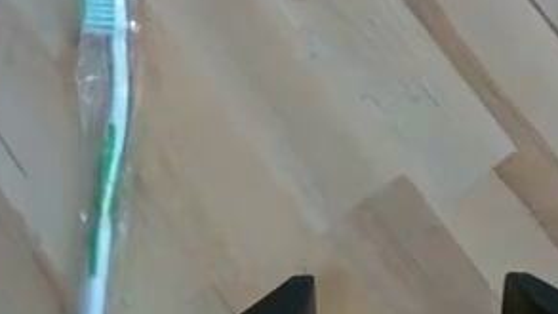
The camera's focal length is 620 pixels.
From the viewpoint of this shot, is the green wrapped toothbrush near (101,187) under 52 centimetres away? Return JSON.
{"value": true}
